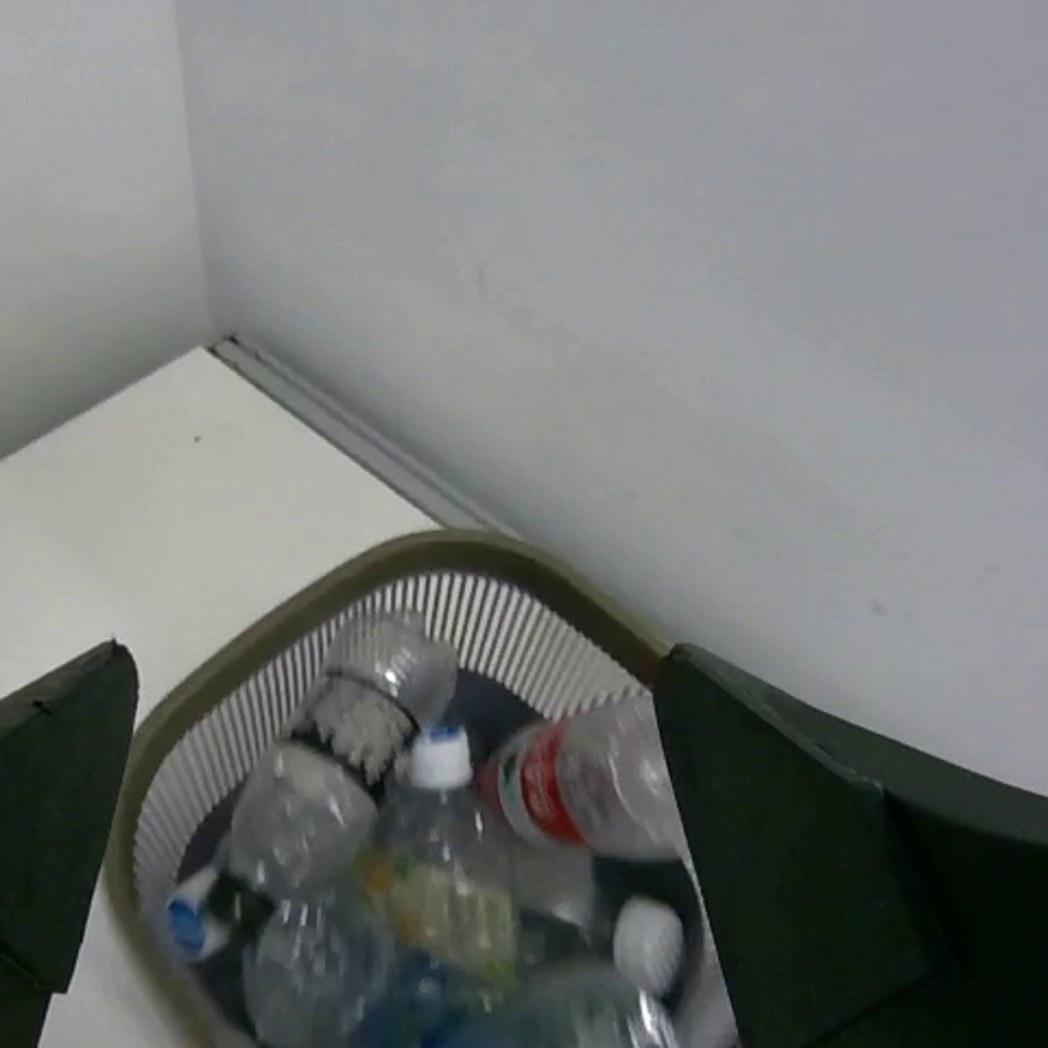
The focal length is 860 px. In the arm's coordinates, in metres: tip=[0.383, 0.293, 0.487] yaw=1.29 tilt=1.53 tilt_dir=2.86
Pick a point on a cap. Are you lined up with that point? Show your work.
Cap: at (442, 758)
Where the gripper would land if it went straight down: (348, 983)
Error right in the picture: about 0.042 m
Error up in the picture: about 0.099 m
Picture right, in the arm's axes = (cos(yaw), sin(yaw)) = (cos(1.29), sin(1.29)) = (0.277, 0.961)
Picture up, in the arm's axes = (-sin(yaw), cos(yaw)) = (-0.961, 0.277)
Move = error right * picture right + error up * picture up = 0.042 * (0.277, 0.961) + 0.099 * (-0.961, 0.277) = (-0.084, 0.068) m
New position = tip + move = (0.383, 0.293) + (-0.084, 0.068) = (0.299, 0.361) m
Distance to move = sqrt((-0.084)^2 + 0.068^2) = 0.108 m
Lined up (within 0.02 m)? 0.108 >= 0.02, so no
